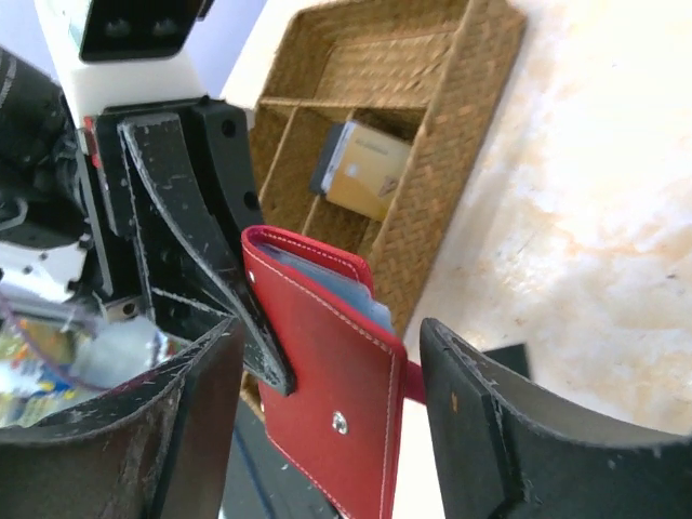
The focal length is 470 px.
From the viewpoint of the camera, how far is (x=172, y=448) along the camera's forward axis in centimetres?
8.4

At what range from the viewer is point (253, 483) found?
16.64 inches

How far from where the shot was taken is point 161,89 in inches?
7.81

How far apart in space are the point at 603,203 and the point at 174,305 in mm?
243

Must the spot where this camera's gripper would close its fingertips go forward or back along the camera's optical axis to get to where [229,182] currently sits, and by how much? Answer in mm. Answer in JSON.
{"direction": "forward", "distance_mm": 53}

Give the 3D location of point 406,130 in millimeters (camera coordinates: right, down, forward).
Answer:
(48, -104, 377)

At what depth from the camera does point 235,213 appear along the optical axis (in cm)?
20.1

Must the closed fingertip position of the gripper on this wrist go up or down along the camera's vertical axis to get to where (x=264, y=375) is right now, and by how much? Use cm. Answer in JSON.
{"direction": "down", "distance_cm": 2.7}

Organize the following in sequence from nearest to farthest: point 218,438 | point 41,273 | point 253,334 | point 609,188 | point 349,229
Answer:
1. point 218,438
2. point 253,334
3. point 609,188
4. point 349,229
5. point 41,273

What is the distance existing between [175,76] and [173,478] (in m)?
0.172

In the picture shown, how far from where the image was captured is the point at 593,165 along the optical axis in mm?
282

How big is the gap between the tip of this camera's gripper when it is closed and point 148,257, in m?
0.101

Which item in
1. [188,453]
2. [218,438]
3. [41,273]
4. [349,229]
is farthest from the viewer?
[41,273]

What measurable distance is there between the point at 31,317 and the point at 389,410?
915mm

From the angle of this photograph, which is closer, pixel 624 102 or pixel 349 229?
pixel 624 102

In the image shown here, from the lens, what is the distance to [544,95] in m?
0.320

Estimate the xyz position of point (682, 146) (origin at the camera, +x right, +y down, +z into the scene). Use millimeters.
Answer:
(181, -61, 249)

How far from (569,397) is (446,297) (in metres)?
0.105

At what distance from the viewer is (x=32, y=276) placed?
1.517ft

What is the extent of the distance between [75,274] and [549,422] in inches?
20.32

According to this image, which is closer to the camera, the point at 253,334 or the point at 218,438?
the point at 218,438

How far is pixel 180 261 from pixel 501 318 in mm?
198

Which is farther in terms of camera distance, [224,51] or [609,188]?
[224,51]

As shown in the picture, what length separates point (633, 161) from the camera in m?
0.266

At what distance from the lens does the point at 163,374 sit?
0.317 ft

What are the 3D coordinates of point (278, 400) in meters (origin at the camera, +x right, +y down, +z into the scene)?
(-0.029, 0.062, 0.203)

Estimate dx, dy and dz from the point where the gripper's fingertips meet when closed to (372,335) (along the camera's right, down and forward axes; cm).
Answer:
(1.2, 0.1, -1.3)
